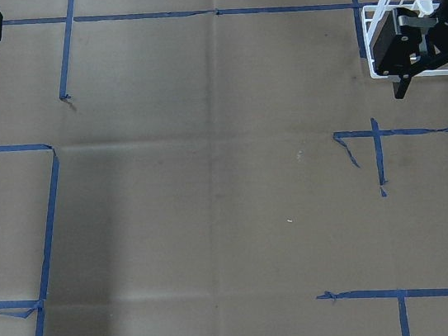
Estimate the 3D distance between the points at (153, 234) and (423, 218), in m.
0.387
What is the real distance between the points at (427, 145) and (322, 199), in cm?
18.4
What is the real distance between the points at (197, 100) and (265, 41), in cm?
15.5
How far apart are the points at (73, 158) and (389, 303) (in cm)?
50.1
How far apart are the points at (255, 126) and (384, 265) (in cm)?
27.5
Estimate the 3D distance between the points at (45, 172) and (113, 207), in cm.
12.1
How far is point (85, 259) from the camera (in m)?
0.820
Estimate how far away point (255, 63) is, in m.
0.940
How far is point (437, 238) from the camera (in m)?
0.802
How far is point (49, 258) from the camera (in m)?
0.825
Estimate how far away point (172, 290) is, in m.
0.795
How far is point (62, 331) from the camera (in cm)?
77.7
